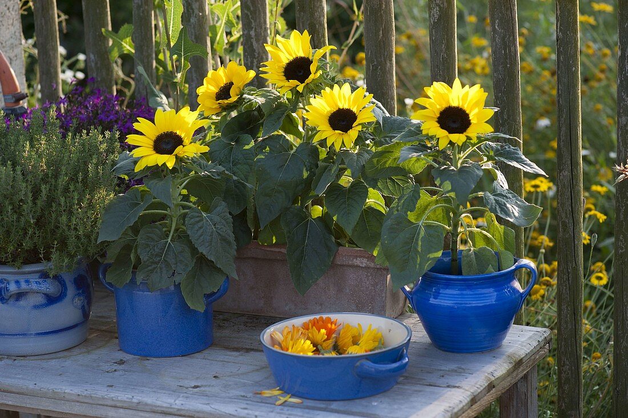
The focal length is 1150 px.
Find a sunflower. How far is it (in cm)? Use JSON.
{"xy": [454, 112], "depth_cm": 171.7}
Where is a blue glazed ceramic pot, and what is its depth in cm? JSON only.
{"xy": [340, 367], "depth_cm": 163.3}
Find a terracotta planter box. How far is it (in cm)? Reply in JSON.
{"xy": [322, 297], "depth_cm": 197.1}
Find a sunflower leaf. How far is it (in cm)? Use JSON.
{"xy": [282, 178], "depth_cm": 186.6}
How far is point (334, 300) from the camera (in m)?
1.96
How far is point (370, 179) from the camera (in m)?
1.84
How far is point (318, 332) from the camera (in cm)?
173.9
